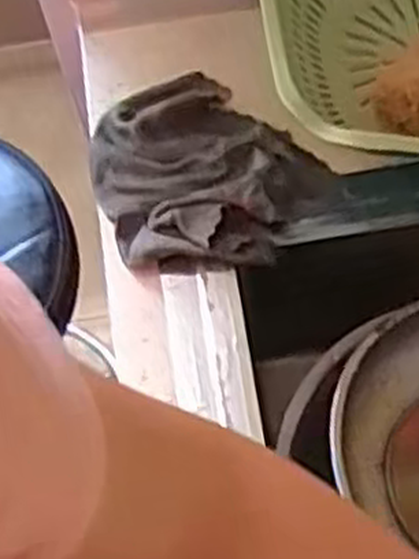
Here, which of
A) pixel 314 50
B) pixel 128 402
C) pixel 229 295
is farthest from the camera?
pixel 314 50

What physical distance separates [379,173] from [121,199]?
20.0 cm

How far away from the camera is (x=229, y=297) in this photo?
2.289ft

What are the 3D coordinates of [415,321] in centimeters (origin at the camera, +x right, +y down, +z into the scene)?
(15.5, 3.2, 70.7)

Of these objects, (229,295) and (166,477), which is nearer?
(166,477)

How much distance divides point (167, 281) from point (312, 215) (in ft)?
0.391

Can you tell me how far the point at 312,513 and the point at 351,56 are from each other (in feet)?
1.528

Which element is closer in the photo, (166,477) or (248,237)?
(166,477)

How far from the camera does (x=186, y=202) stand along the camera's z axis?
2.365 feet

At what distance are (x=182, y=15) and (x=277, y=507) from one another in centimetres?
54.9

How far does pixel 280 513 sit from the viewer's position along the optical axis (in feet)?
1.260

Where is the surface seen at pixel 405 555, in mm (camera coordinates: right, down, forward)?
(85, 118, 393)

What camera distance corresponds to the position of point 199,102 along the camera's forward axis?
77.3 cm

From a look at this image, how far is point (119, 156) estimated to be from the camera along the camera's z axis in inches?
29.74

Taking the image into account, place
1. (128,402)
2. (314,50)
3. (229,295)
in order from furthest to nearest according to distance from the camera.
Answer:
(314,50)
(229,295)
(128,402)

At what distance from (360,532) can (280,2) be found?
1.599ft

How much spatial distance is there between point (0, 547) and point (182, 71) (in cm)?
57.6

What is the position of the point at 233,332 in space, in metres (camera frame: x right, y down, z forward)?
(0.017, 0.038, 0.681)

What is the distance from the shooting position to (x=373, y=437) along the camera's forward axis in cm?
73.1

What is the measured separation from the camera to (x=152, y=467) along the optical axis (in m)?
0.367

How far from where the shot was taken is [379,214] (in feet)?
2.336

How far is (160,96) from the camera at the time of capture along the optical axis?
2.546 ft

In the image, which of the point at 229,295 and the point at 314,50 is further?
the point at 314,50
